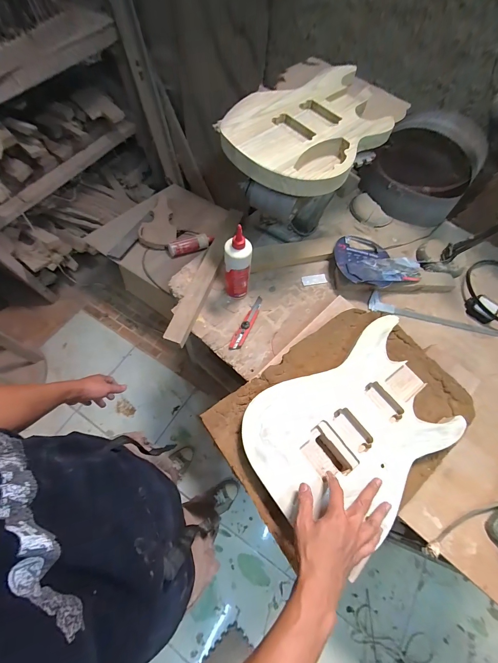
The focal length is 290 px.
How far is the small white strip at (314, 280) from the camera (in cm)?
86.5
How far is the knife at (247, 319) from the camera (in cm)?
78.6
